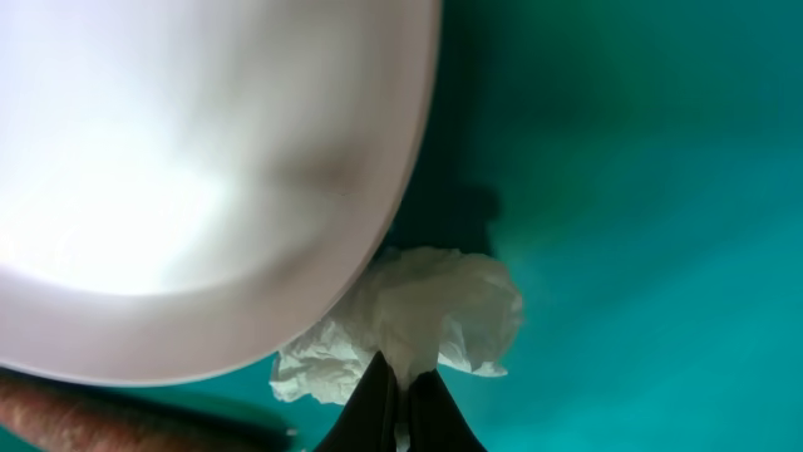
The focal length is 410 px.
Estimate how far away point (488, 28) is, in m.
0.078
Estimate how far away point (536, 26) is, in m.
0.076
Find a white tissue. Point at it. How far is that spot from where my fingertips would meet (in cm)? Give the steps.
Where the fingertips would meet: pixel (399, 371), depth ≈ 9.5 cm
White tissue: pixel (430, 308), depth ≈ 8.6 cm
Forward = object depth - fingertip depth = 8.6 - 9.5 = -0.9 cm
Right of the fingertips ≈ 0.7 cm
Down from the fingertips ≈ -1.7 cm
Total distance = sqrt(forward^2 + right^2 + down^2) = sqrt((-0.9)^2 + 0.7^2 + (-1.7)^2) = 2.0 cm
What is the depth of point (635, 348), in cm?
10.9
